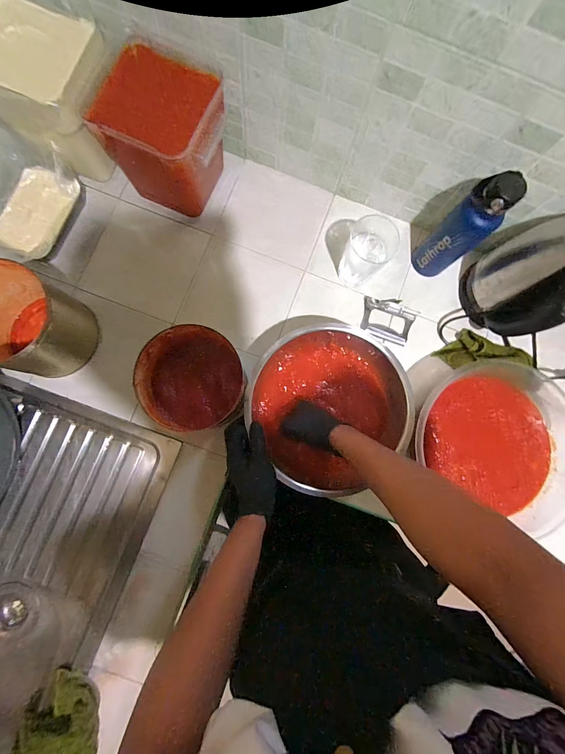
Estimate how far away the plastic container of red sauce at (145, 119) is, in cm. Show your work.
Edge pixels: (90, 103), (223, 169)
Actual size ≈ 26.4 cm
Apparent size = sqrt((223 - 90)^2 + (169 - 103)^2) = 148 px
Focal length ≈ 320 px
Depth = focal length * actual size / apparent size = 320 * 26.4 / 148 = 57.1 cm
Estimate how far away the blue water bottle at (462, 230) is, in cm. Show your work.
Edge pixels: (519, 172), (420, 275)
Actual size ≈ 25.2 cm
Apparent size = sqrt((519 - 420)^2 + (275 - 172)^2) = 143 px
Depth = focal length * actual size / apparent size = 320 * 25.2 / 143 = 56.4 cm
